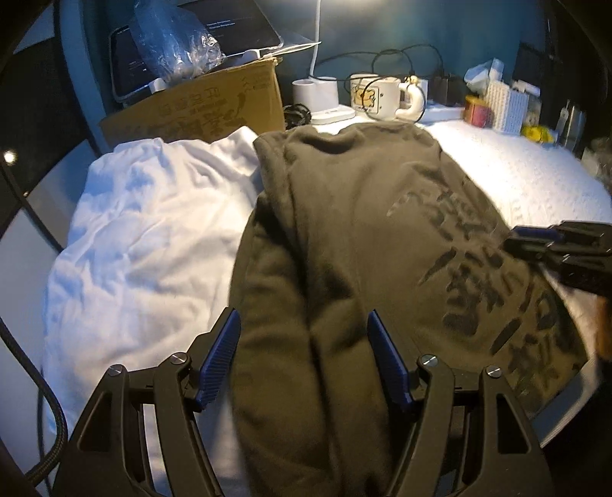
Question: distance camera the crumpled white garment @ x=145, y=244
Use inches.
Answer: It's 5.9in away.

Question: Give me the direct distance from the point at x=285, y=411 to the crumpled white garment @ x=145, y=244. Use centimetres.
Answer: It comes to 15.0cm.

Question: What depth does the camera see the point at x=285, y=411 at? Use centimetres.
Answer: Close to 8.6cm.

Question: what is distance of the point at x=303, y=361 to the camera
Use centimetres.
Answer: Approximately 10.5cm.

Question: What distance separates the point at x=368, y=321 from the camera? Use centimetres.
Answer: Around 10.5cm.

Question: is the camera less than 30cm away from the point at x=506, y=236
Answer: yes

